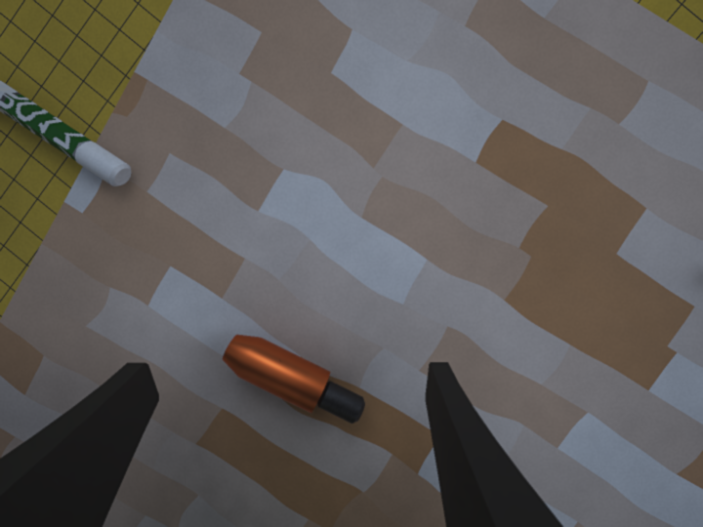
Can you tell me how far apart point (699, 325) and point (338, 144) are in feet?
0.415

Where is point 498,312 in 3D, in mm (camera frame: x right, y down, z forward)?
(47, 16, 115)

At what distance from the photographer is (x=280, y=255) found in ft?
0.385

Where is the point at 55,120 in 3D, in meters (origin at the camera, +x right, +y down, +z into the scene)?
(-0.092, -0.045, 0.112)

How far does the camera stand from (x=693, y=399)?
0.114m

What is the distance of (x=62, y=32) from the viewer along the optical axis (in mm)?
116

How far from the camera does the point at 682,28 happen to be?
0.108 meters

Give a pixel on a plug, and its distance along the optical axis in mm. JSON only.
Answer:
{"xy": [290, 378], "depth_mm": 106}

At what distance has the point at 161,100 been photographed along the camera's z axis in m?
0.116

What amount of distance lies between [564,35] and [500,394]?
11.3 cm

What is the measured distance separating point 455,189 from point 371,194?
26mm

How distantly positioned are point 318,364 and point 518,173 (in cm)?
8.8

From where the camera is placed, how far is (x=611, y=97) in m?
0.109

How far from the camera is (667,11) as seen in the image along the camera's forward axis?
0.352ft

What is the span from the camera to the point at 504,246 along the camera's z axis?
114 millimetres
